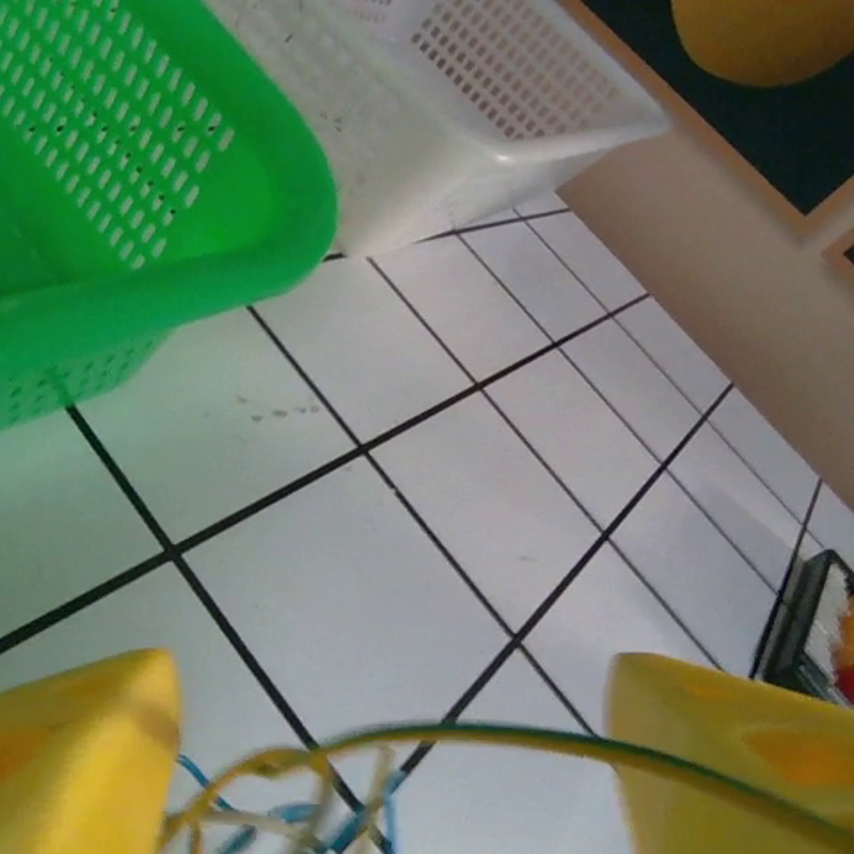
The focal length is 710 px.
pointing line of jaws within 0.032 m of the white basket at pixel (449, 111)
No.
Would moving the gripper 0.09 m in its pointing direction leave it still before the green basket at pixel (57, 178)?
Yes.
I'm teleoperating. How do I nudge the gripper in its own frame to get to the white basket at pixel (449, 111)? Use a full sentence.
The fingertips will meet the white basket at pixel (449, 111) after a gripper-frame move of 0.025 m right, 0.062 m up and 0.243 m forward.
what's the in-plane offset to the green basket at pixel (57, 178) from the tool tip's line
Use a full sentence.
Relative to where the gripper currently aims, the green basket at pixel (57, 178) lies 0.128 m left and 0.040 m up.
